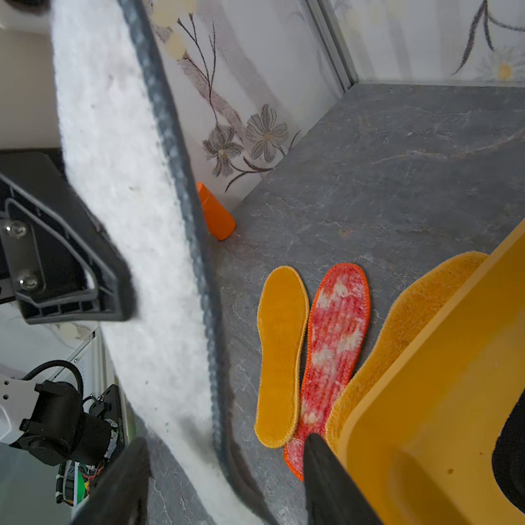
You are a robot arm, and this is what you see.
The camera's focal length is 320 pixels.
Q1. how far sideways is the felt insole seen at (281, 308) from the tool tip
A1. Approximately 3.3 inches right.

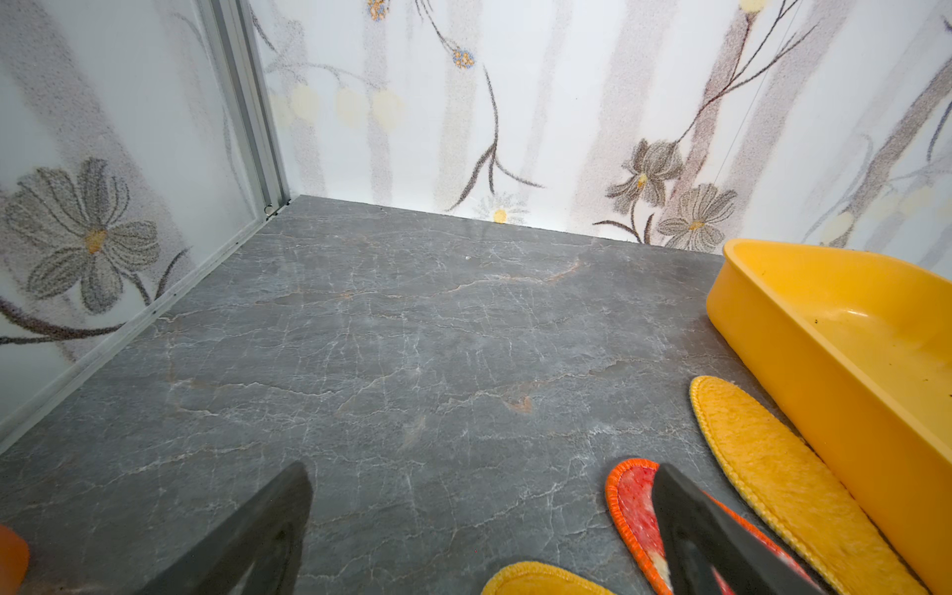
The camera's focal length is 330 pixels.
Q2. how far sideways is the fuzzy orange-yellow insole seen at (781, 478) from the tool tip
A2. Approximately 7.3 inches right.

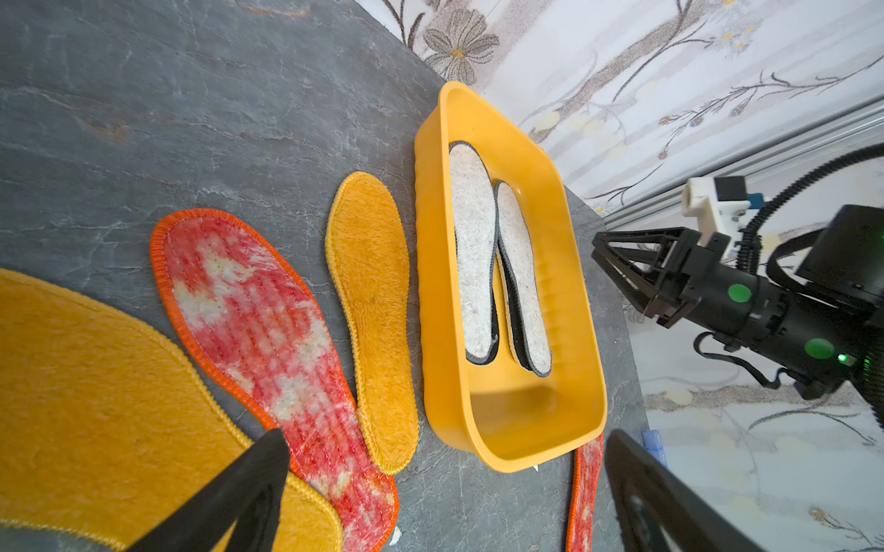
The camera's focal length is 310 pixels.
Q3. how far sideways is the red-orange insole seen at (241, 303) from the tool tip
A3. Approximately 5.1 inches left.

